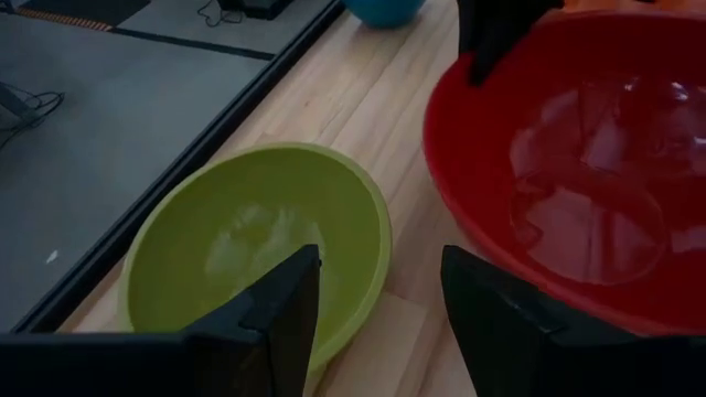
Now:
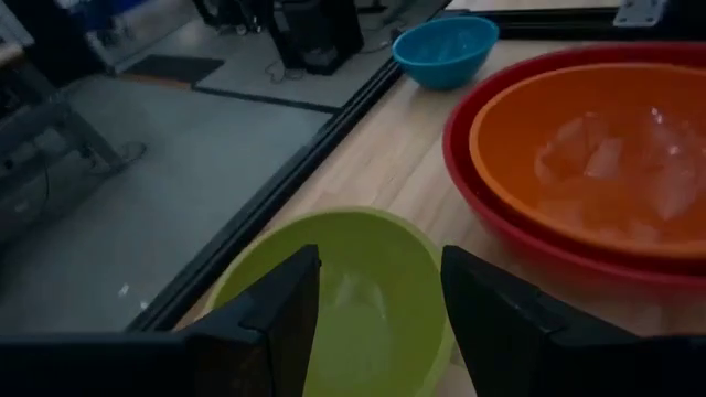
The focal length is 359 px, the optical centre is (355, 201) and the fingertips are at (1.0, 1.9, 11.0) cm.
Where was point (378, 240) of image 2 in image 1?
[317, 176]
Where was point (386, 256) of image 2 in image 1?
[325, 191]
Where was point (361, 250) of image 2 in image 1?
[300, 187]
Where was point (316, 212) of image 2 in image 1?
[256, 147]
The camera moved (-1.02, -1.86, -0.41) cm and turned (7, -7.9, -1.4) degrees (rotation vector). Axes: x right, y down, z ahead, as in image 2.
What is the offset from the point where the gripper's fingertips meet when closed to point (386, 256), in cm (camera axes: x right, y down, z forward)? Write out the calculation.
Match in image 1: (325, 191)
Lens distortion: small
With the camera's turn undone = (325, 191) rotated by (-7, 7.9, 1.4) degrees = (374, 235)
Parallax in y = 235 - 256 = -21 px
Pixels from centre = 235 - 201 = 34 px
Depth = (focal length × move down - pixels from centre × move ahead) / parallax = (359 × (-1.86) - 34 × (-0.41)) / (-21) = (-667.74 - (-13.94)) / (-21) = -653.8 / (-21) = 31.1 cm
Right of the camera = (x - centre x) × depth / focal length = (386 - 355) × 31.1 / 359 = 2.7 cm
Down from the camera = (y - centre y) × depth / focal length = (256 - 201) × 31.1 / 359 = 4.8 cm
From the fingertips = (right, down, depth) - fingertips = (2.7, 4.8, 31.1) - (1.0, 1.9, 11.0) = (1.7, 2.9, 20.1) cm
Between the fingers? no
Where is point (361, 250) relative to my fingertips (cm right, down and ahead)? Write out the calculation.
Match in image 1: (300, 187)
Lens distortion: small
With the camera's turn undone = (300, 187) rotated by (-7, 7.9, 1.4) degrees = (350, 230)
Parallax in y = 230 - 250 = -20 px
Pixels from centre = 230 - 201 = 29 px
Depth = (focal length × move down - pixels from centre × move ahead) / parallax = (359 × (-1.86) - 29 × (-0.41)) / (-20) = (-667.74 - (-11.89)) / (-20) = -655.85 / (-20) = 32.8 cm
Right of the camera = (x - centre x) × depth / focal length = (361 - 355) × 32.8 / 359 = 0.5 cm
Down from the camera = (y - centre y) × depth / focal length = (250 - 201) × 32.8 / 359 = 4.5 cm
From the fingertips = (right, down, depth) - fingertips = (0.5, 4.5, 32.8) - (1.0, 1.9, 11.0) = (-0.5, 2.6, 21.8) cm
Between the fingers? no
